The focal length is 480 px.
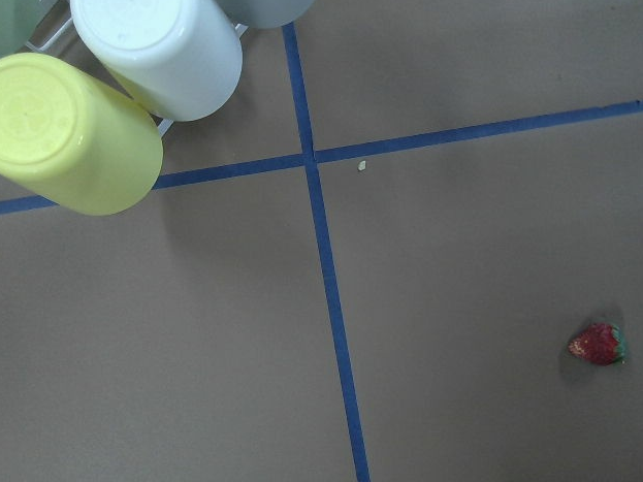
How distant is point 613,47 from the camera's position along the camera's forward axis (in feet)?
1.246

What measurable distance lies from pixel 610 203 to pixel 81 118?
1.222 ft

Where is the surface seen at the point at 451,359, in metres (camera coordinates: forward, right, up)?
(0.369, 0.100, -0.092)

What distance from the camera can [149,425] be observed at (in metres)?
0.361

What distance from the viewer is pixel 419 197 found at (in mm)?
372

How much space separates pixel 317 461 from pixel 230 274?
15.8 cm

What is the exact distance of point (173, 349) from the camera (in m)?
0.363

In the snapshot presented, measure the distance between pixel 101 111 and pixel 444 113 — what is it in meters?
0.251

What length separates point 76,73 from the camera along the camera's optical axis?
0.216m

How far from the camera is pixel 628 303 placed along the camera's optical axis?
0.375 meters

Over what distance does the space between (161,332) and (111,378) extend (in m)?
0.050

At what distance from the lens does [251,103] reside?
0.370 metres

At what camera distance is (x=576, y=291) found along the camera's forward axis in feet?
1.226

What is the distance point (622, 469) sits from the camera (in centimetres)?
37.2

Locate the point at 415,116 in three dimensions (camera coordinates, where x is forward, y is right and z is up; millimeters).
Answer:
(373, 73, 97)

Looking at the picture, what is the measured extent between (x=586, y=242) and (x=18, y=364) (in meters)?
0.445

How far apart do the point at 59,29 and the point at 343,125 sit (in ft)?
0.744

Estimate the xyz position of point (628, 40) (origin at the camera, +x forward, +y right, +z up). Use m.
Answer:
(0.380, 0.244, 0.160)
